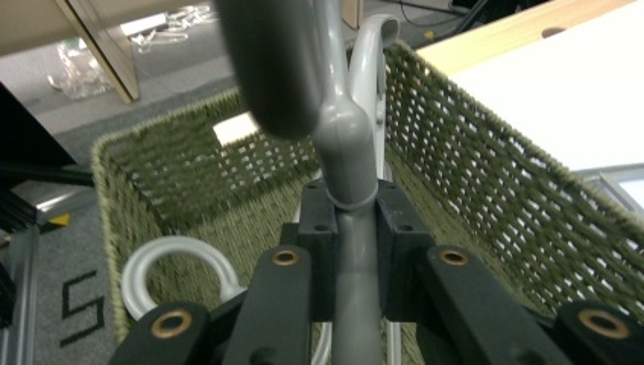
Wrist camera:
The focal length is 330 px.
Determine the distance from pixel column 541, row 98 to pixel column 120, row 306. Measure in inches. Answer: Roughly 18.3 in in a straight line.
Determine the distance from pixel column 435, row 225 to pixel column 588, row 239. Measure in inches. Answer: Roughly 4.7 in in a straight line.
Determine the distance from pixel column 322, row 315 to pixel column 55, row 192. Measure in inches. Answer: Roughly 53.4 in in a straight line.
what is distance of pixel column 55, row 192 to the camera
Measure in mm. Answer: Around 1096 mm.
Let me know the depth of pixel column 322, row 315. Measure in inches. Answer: 3.1 in from the camera.
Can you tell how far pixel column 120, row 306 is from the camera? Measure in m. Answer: Pixel column 120, row 306 sits about 0.161 m away.
